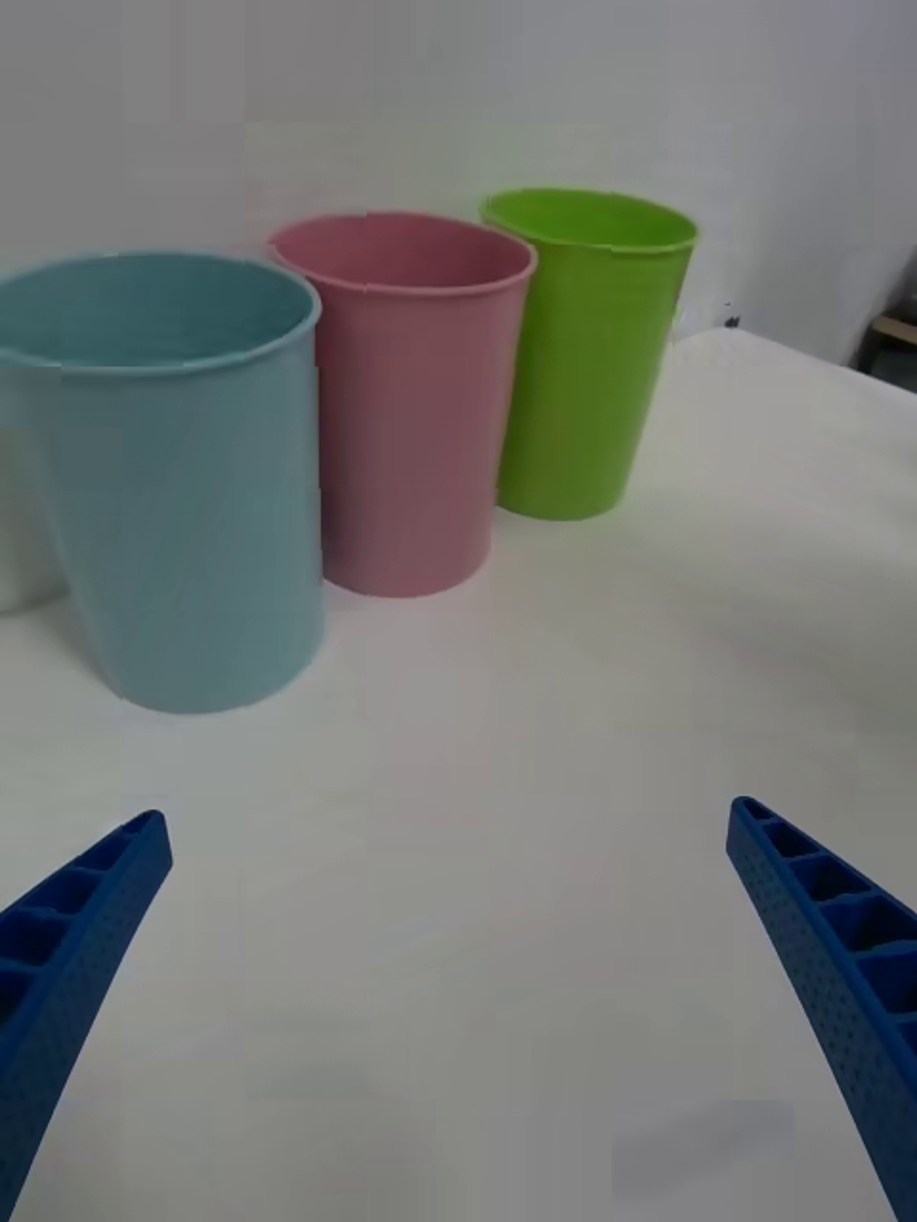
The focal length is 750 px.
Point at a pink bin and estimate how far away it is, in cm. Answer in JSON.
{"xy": [415, 346], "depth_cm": 42.1}
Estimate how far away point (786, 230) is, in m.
1.013
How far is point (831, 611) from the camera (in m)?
0.569
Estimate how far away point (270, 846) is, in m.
0.395
